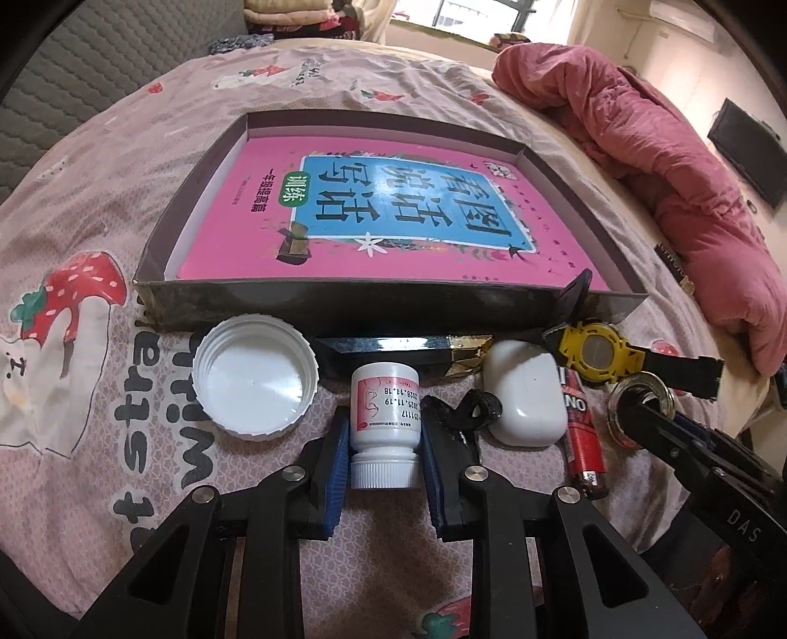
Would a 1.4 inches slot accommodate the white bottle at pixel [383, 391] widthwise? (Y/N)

Y

